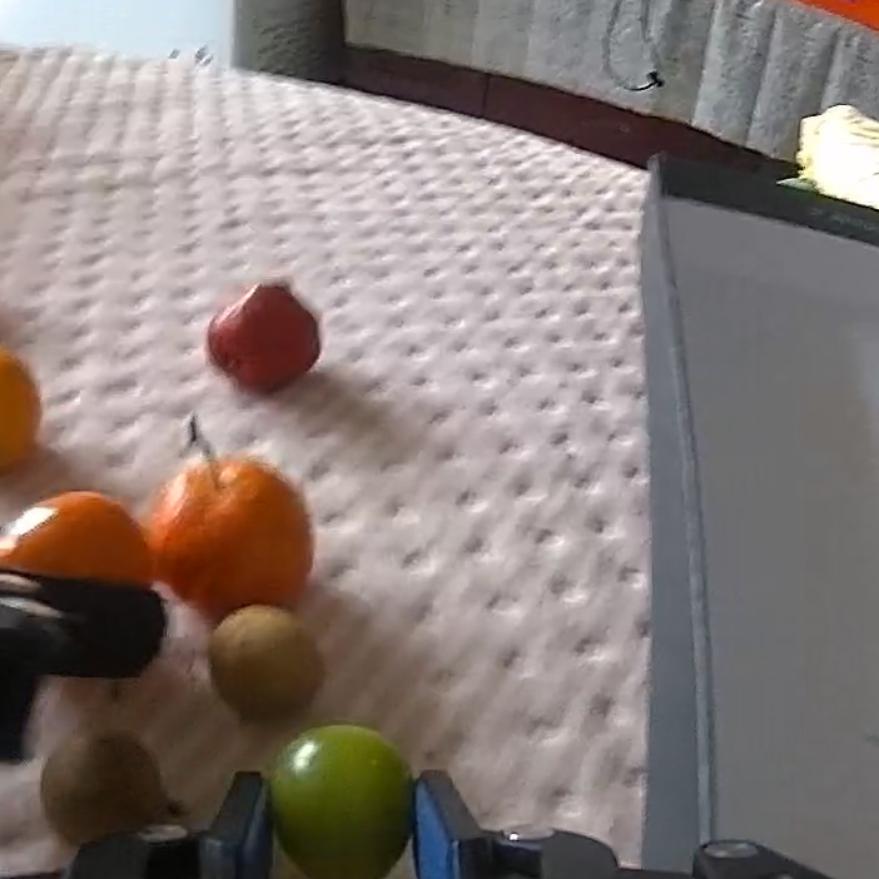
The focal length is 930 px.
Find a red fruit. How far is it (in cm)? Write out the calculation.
Position in the image: (268, 336)
Edge pixels: (227, 374), (304, 305)
Span in the image = sqrt((304 - 227)**2 + (374 - 305)**2) = 103 px
Actual span ~ 3.2 cm
Depth = focal length * actual span / span in the image = 930 * 3.2 / 103 = 28.9 cm
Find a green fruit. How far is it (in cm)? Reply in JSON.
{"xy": [337, 781], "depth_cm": 13.5}
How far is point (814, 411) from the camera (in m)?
0.263
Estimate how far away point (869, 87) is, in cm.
125.8
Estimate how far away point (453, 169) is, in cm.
46.0
